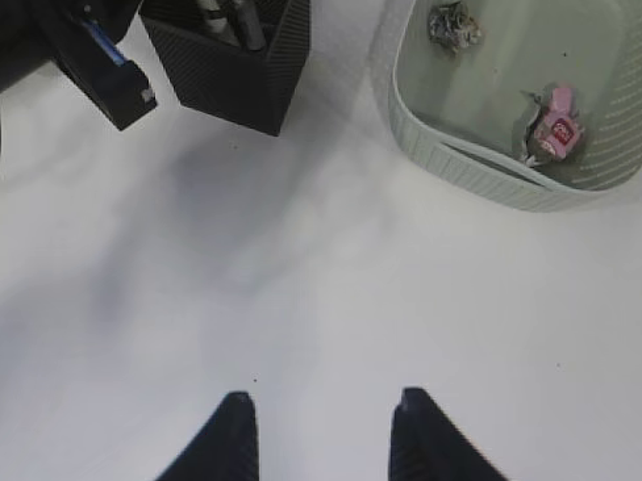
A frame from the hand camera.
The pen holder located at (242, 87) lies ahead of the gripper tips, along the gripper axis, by 12 inches.
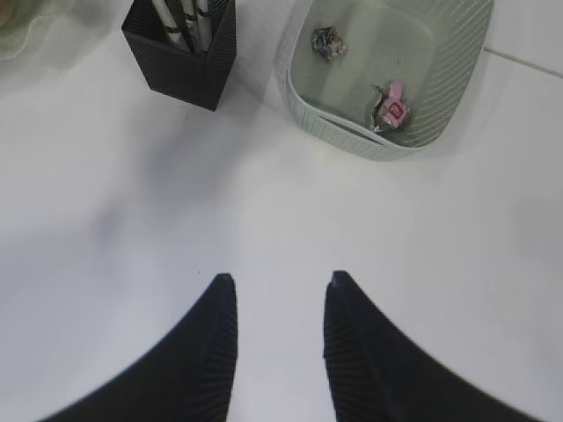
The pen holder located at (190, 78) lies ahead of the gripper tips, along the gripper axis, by 12 inches.
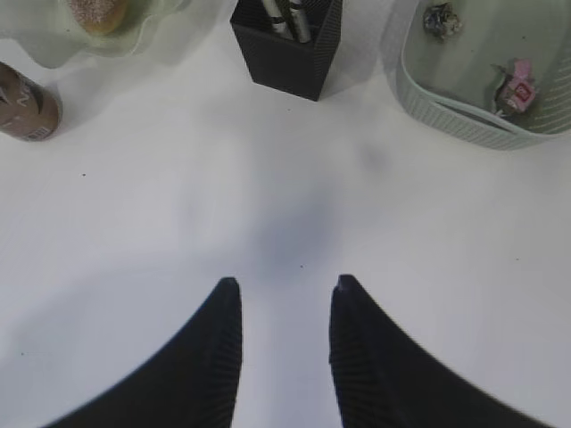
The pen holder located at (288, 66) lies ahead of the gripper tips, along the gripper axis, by 12 inches.
